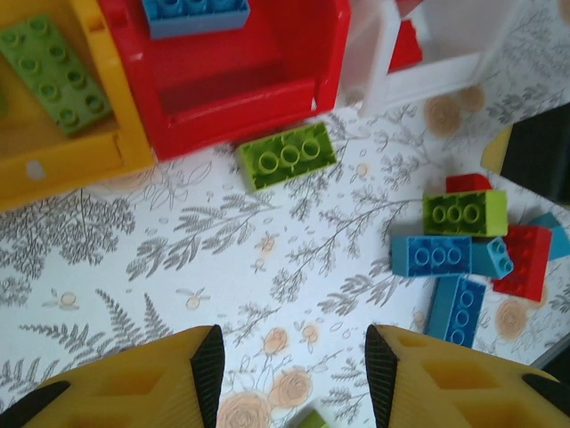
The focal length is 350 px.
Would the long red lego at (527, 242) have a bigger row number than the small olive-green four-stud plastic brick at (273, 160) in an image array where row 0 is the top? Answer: yes
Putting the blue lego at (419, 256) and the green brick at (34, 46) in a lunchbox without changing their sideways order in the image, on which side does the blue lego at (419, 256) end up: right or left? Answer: right
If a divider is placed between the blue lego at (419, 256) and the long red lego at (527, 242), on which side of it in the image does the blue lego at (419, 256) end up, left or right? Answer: left
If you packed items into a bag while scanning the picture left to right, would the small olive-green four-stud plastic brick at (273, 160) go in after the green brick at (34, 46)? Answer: yes
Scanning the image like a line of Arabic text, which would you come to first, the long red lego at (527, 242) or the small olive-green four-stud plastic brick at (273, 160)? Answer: the long red lego
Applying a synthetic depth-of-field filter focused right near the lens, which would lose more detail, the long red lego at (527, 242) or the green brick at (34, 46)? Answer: the long red lego
